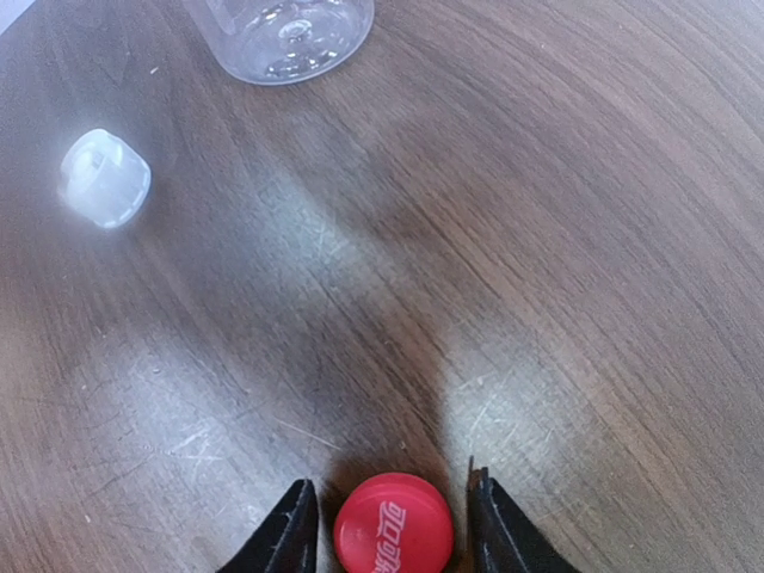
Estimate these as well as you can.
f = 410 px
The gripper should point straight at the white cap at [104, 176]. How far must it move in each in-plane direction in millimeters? Left by 103 mm, up by 75 mm.
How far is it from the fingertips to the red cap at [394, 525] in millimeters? 8 mm.
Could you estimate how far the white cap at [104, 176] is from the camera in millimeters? 117 mm.
